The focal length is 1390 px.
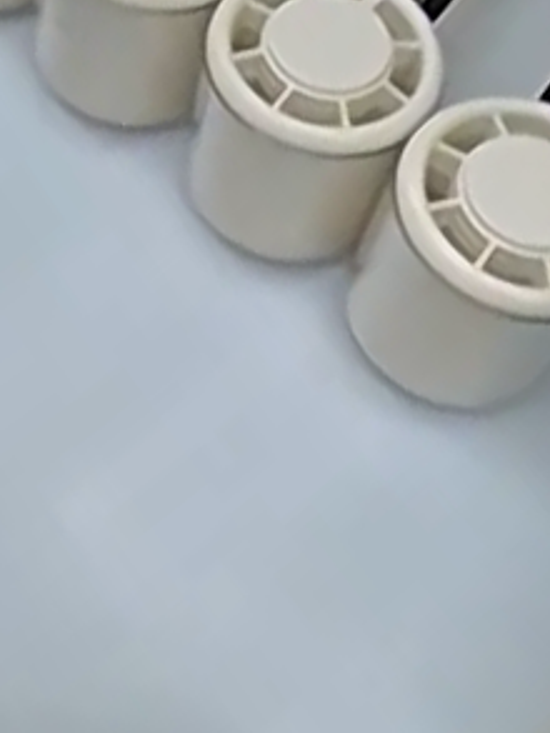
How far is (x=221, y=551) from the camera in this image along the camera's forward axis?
1.108 feet

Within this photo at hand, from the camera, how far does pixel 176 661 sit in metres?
0.328

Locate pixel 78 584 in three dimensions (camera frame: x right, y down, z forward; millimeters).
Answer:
(-47, 52, 333)

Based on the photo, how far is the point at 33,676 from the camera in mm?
327

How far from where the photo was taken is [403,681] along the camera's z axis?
0.330 metres

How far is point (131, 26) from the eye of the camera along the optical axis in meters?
0.349

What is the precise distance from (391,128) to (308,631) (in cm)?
11.9

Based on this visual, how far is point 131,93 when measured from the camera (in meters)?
0.372

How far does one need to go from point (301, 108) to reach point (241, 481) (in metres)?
0.092

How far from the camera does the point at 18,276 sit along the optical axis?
1.180 feet

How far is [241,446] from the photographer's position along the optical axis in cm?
34.9

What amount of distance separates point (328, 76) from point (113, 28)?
0.062 meters

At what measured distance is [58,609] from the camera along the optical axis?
332mm

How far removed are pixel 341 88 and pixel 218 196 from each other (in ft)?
0.150

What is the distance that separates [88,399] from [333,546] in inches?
2.77

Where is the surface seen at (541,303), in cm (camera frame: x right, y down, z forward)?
(5.8, -1.4, 31.1)

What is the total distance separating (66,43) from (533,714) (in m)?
0.205

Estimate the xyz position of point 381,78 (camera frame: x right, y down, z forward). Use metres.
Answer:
(0.025, -0.068, 0.329)
